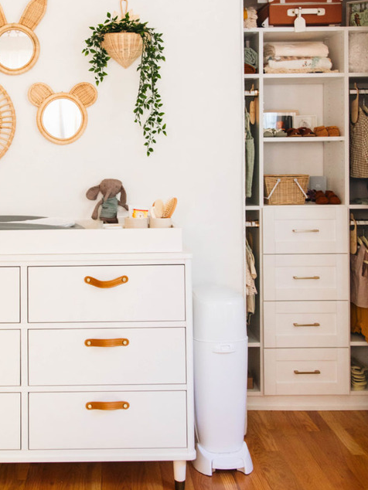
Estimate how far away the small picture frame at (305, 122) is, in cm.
349.8
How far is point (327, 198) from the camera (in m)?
3.268
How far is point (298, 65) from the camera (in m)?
3.268
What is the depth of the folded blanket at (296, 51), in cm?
328.3
